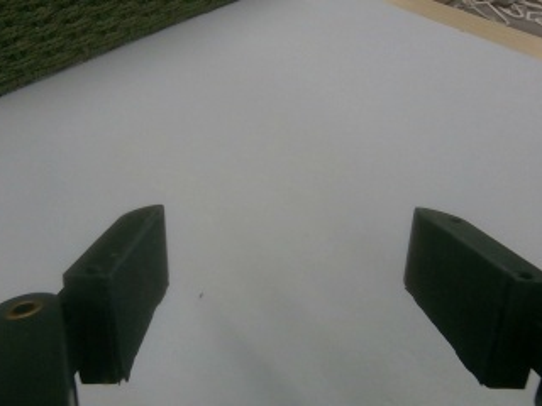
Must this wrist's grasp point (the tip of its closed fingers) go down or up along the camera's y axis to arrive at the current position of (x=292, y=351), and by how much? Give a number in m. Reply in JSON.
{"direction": "down", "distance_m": 0.065}

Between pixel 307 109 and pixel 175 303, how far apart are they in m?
0.183

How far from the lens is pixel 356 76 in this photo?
12.87 inches

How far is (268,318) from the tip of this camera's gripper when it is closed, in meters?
0.091

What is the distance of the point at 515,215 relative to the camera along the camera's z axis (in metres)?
0.235

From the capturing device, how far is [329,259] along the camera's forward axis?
0.210 metres

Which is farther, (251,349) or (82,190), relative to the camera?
(82,190)

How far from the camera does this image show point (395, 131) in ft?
0.924

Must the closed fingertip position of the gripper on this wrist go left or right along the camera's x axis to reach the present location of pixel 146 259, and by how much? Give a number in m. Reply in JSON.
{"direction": "left", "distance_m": 0.032}

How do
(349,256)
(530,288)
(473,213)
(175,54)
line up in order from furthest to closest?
(175,54)
(473,213)
(349,256)
(530,288)

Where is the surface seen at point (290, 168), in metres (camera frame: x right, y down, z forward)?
(0.013, -0.024, 0.254)

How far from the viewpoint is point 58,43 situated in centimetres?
30.5

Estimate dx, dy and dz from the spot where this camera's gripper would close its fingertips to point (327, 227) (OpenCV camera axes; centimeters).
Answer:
(3.0, 0.8, 11.1)

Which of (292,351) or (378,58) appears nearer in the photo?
(292,351)

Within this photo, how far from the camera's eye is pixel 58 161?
0.823ft

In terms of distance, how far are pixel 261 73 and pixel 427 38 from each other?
0.586ft

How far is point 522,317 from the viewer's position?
7.0 centimetres

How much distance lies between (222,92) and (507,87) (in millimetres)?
243

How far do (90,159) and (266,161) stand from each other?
0.124 m

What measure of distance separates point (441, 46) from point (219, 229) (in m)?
0.296

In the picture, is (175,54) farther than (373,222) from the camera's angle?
Yes

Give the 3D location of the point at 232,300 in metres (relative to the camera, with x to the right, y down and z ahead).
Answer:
(-0.020, 0.051, 0.193)

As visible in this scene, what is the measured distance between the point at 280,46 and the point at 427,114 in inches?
6.00

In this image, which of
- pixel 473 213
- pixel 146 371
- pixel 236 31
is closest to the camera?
pixel 146 371

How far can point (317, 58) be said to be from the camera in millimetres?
344

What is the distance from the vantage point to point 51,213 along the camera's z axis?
0.731ft

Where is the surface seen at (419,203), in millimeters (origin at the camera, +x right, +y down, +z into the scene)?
(94, 1, 238)
